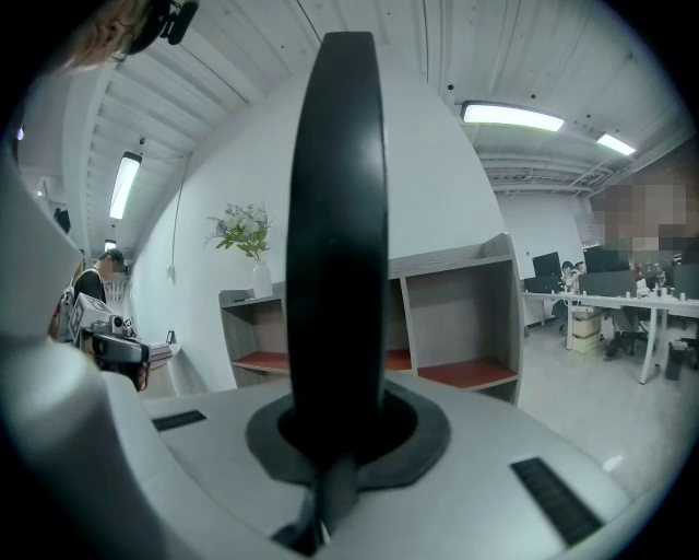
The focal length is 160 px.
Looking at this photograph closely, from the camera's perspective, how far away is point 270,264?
0.60 meters

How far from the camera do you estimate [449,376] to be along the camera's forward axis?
1.143 ft

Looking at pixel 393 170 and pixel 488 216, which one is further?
pixel 393 170

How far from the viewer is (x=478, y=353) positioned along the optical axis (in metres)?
0.39

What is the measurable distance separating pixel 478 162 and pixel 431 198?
0.23 metres

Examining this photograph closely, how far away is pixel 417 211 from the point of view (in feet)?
1.49

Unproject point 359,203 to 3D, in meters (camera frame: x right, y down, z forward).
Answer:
(0.003, -0.023, 0.046)

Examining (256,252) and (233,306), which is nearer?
(256,252)

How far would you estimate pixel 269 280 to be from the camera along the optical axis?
52.5 centimetres

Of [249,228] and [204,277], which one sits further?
[204,277]

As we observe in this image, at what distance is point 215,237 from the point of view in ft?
2.46

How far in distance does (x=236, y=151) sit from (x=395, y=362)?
135.6 cm

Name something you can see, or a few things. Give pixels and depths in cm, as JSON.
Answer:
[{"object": "shelf", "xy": [459, 318], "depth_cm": 40.7}]

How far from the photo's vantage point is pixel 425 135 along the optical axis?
448mm

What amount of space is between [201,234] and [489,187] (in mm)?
1433

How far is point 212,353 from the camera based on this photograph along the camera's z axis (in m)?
0.75

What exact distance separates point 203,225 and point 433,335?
1308mm

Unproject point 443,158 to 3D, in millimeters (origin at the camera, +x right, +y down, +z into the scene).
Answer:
(308, -408, 431)
